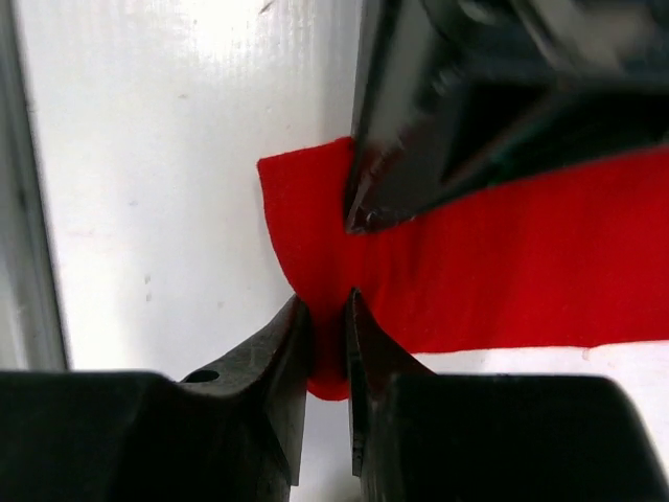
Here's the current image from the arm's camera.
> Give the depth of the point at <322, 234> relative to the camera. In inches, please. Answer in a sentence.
The camera sees the point at <322, 234> at a depth of 5.1 inches.
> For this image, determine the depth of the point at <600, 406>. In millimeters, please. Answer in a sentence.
In camera coordinates, the point at <600, 406> has a depth of 32 millimeters.
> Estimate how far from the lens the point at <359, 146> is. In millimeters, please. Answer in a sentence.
The point at <359, 146> has a depth from the camera of 117 millimeters.
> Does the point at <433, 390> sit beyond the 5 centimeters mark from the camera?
No.
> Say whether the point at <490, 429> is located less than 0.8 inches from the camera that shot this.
No.
